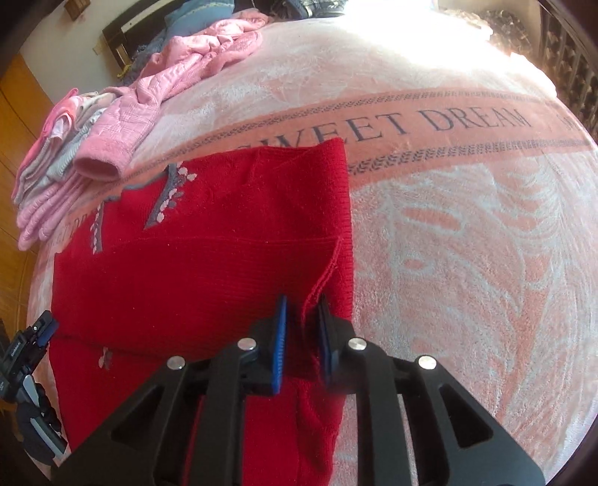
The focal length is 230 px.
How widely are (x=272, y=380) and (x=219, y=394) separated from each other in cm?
1.9

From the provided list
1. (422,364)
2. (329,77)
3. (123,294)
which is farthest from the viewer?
(329,77)

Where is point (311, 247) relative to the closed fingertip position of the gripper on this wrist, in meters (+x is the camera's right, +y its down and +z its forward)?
(0.005, -0.035, 0.002)

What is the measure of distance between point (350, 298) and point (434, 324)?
0.059 m

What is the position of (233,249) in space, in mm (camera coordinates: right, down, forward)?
(-42, 2, 140)

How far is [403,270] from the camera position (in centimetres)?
13.8

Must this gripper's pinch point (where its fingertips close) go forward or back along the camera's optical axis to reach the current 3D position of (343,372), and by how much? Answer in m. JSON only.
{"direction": "back", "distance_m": 0.062}

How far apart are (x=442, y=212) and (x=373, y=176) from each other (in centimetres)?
6.2

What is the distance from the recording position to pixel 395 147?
7.18 inches

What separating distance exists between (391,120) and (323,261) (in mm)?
181

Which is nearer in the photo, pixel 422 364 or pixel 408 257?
pixel 422 364

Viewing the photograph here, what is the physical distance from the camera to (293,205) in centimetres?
15.5

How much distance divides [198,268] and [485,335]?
19.8 cm

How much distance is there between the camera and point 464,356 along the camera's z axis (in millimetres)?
104

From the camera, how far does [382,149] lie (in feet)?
0.602

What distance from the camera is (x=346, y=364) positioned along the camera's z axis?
69 mm

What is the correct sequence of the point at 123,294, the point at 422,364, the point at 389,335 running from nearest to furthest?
the point at 422,364 < the point at 389,335 < the point at 123,294

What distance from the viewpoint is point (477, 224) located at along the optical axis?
0.446ft

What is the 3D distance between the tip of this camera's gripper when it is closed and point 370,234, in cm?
7.0

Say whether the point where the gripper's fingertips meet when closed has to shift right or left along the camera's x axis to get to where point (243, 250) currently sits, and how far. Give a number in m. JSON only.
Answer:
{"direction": "left", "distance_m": 0.036}

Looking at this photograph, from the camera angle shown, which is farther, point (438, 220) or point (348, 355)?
point (438, 220)

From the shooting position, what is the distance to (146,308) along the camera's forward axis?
0.138 m

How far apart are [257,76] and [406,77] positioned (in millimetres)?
251

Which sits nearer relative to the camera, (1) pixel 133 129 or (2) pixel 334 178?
(2) pixel 334 178

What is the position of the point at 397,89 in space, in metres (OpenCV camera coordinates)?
(0.126, -0.202, 0.227)

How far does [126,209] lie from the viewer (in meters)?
0.220

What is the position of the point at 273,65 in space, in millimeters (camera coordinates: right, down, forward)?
(-51, -339, 333)
